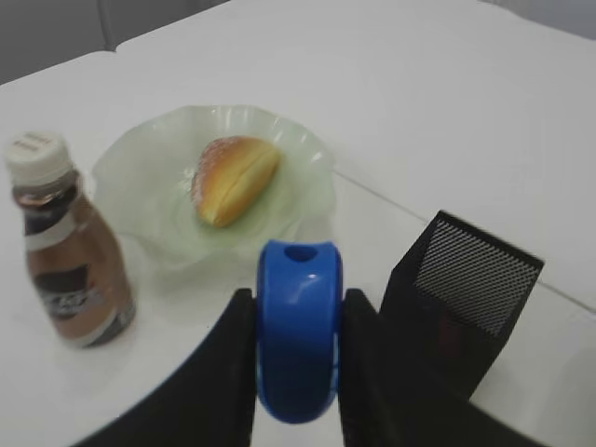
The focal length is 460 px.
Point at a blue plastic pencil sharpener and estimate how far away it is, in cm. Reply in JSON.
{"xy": [298, 327], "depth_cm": 10.2}
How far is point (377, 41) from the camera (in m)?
0.755
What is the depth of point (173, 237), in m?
0.423
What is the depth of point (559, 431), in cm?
31.7
